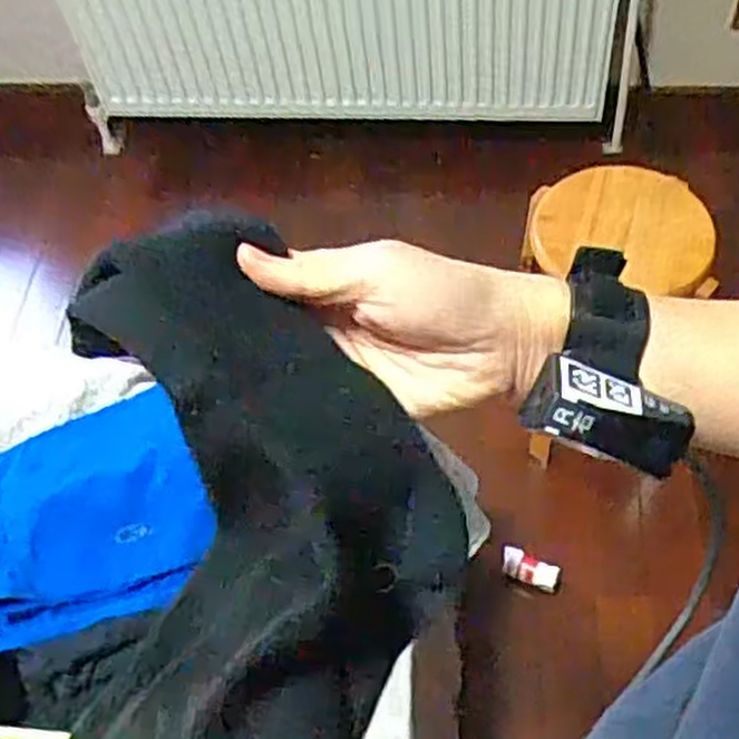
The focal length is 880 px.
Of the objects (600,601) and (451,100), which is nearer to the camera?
(600,601)

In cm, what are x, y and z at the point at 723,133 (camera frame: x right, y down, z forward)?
(76.5, -51.0, 183.9)

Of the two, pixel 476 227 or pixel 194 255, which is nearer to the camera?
pixel 194 255

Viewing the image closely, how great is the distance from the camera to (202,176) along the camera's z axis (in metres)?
2.013

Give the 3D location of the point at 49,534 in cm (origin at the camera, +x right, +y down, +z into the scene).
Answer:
(-26.6, 14.2, 78.1)

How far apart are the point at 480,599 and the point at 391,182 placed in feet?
3.285

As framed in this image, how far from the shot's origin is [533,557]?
1389 millimetres

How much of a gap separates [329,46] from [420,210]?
1.551 ft

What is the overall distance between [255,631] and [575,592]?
1.156 metres

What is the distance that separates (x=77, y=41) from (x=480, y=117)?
2.476ft

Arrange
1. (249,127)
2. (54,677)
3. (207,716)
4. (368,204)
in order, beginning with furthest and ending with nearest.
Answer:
1. (368,204)
2. (249,127)
3. (54,677)
4. (207,716)

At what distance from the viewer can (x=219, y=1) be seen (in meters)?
1.646

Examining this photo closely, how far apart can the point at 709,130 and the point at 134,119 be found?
1.191 m

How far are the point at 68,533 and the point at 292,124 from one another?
4.016 feet

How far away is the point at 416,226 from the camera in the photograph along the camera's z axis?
2098 mm

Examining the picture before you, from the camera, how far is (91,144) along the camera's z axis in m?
1.956

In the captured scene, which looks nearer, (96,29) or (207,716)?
(207,716)

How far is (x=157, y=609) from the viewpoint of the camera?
75.7 centimetres

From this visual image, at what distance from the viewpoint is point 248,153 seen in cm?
192.7

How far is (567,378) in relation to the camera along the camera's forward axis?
1.135 ft

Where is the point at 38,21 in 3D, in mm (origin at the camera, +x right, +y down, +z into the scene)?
(-563, -601, 1673)

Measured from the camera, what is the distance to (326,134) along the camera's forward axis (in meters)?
1.854

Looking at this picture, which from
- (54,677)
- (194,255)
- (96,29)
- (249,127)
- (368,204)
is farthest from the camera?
(368,204)
